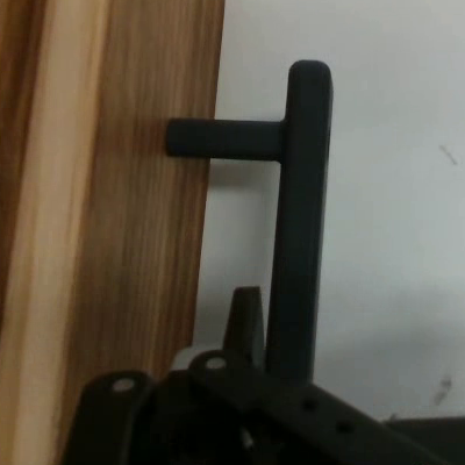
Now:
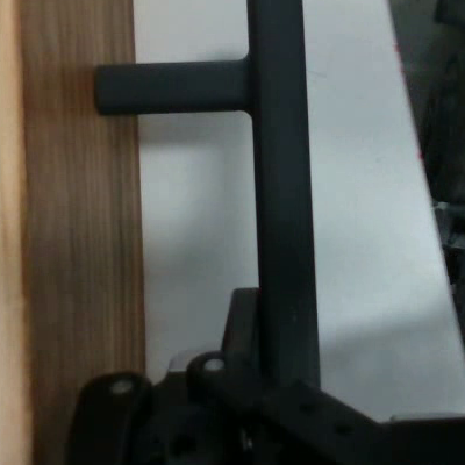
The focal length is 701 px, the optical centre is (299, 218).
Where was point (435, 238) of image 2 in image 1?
out of view
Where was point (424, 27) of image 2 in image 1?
out of view
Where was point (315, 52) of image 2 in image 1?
out of view
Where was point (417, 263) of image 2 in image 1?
out of view
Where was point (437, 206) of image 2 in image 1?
out of view
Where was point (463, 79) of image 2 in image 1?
out of view
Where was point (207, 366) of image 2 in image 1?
on the gripper
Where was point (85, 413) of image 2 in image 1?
on the gripper
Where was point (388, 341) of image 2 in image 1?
out of view
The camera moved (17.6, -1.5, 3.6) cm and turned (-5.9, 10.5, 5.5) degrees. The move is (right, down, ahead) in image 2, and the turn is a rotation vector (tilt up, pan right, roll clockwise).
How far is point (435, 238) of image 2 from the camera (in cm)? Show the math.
In image 1: out of view, so can't triangulate
Depth by eye ≈ 24.6 cm
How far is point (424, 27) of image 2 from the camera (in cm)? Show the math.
In image 1: out of view, so can't triangulate
Depth by eye ≈ 78.3 cm
